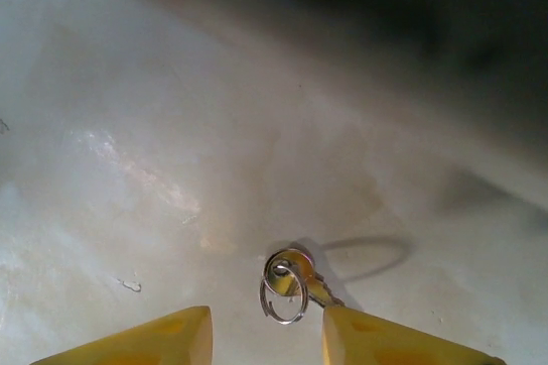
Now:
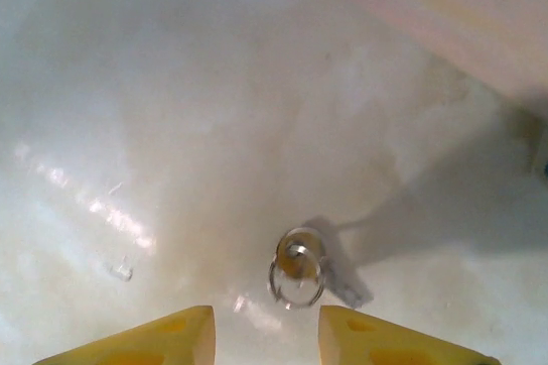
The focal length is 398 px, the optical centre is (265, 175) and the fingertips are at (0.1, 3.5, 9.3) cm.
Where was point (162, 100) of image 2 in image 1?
[152, 136]
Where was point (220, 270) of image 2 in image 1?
[217, 284]
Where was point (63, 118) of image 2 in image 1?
[70, 155]
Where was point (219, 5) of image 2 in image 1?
[193, 48]
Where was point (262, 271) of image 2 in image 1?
[254, 287]
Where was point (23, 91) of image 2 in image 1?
[35, 133]
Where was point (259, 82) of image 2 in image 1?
[236, 116]
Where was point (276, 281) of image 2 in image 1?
[268, 296]
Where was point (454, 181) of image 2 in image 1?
[437, 205]
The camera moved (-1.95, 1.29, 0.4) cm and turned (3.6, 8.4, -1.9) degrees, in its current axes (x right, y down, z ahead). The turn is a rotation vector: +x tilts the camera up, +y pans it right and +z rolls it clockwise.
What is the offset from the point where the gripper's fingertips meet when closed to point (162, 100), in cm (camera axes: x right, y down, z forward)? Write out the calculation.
Match in image 1: (152, 136)
Lens distortion: small
Without the rotation = (152, 136) rotated by (-3.6, -8.4, 1.9) degrees = (87, 155)
Disparity in x = 87 - 162 = -75 px
Pixels from centre = 87 - 265 = -178 px
Depth = (focal length * move right - pixels from centre * move ahead) / disparity = (398 * (-1.95) - (-178) * 0.4) / (-75) = (-776.1 - (-71.2)) / (-75) = -704.9 / (-75) = 9.4 cm
Right of the camera = (x - centre x) * depth / focal length = (162 - 265) * 9.4 / 398 = -2.4 cm
Down from the camera = (y - centre y) * depth / focal length = (100 - 175) * 9.4 / 398 = -1.8 cm
From the fingertips = (right, down, depth) - fingertips = (-2.4, -1.8, 9.4) - (0.1, 3.5, 9.3) = (-2.5, -5.3, 0.1) cm
Between the fingers? no
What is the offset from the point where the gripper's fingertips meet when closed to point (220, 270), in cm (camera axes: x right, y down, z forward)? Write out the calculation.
Match in image 1: (217, 284)
Lens distortion: small
Without the rotation = (217, 284) rotated by (-3.6, -8.4, 1.9) degrees = (150, 312)
Disparity in x = 150 - 220 = -70 px
Pixels from centre = 150 - 265 = -115 px
Depth = (focal length * move right - pixels from centre * move ahead) / disparity = (398 * (-1.95) - (-115) * 0.4) / (-70) = (-776.1 - (-46)) / (-70) = -730.1 / (-70) = 10.4 cm
Right of the camera = (x - centre x) * depth / focal length = (220 - 265) * 10.4 / 398 = -1.2 cm
Down from the camera = (y - centre y) * depth / focal length = (270 - 175) * 10.4 / 398 = 2.5 cm
From the fingertips = (right, down, depth) - fingertips = (-1.2, 2.5, 10.4) - (0.1, 3.5, 9.3) = (-1.3, -1.0, 1.1) cm
Between the fingers? maybe
